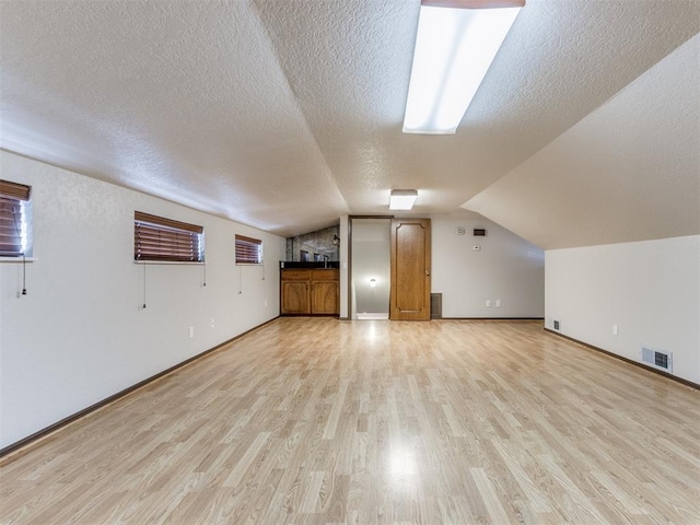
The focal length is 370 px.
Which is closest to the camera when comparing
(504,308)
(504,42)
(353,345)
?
(504,42)

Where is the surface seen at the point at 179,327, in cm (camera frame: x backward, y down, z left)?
(-404, 72, 187)

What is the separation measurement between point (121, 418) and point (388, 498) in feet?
6.75

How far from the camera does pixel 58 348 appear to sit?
249 cm

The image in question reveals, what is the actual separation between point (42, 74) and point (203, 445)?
2.07m

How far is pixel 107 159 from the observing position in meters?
2.46

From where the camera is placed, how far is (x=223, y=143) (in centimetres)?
260

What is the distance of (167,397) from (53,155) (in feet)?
6.56

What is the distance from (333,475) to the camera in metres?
1.95

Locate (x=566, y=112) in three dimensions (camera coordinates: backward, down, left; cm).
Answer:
(-239, -98, -141)

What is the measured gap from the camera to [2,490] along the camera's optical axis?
1.80 metres

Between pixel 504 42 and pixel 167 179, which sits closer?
pixel 504 42

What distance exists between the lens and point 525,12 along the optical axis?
1473 mm

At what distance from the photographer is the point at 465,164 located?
3648 millimetres

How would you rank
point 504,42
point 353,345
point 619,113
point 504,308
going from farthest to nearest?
1. point 504,308
2. point 353,345
3. point 619,113
4. point 504,42

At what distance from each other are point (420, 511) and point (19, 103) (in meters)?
2.58

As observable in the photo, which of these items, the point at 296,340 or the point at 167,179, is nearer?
the point at 167,179

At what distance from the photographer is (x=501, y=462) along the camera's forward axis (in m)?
2.07

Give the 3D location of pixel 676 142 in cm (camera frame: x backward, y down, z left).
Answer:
(-232, -76, -206)

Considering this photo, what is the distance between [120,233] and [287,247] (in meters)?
5.87

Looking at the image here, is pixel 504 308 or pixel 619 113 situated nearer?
pixel 619 113

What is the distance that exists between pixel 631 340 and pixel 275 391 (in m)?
3.91

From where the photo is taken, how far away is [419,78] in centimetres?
184
